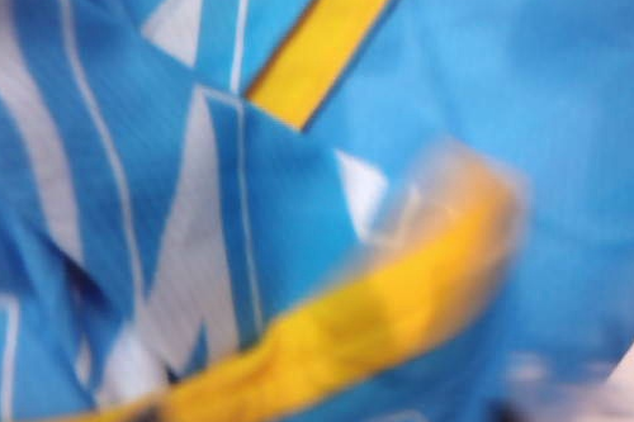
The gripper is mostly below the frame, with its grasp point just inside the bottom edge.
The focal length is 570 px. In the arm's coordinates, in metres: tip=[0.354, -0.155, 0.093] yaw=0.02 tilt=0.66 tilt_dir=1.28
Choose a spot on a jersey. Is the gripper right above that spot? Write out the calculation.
Jersey: pixel (578, 75)
Going straight down, the gripper lands at: (297, 355)
Gap right in the picture ≈ 0.088 m
Gap up in the picture ≈ 0.087 m
Picture right, in the arm's axes = (cos(yaw), sin(yaw)) = (cos(0.02), sin(0.02)) = (1.000, 0.020)
Picture up, in the arm's axes = (-sin(yaw), cos(yaw)) = (-0.020, 1.000)
Move = gap right * picture right + gap up * picture up = 0.088 * (1.000, 0.020) + 0.087 * (-0.020, 1.000) = (0.086, 0.089) m
New position = tip + move = (0.354, -0.155) + (0.086, 0.089) = (0.440, -0.066) m
Length of the move = sqrt(0.086^2 + 0.089^2) = 0.124 m
Lined up (within 0.02 m)? 0.124 >= 0.02, so no
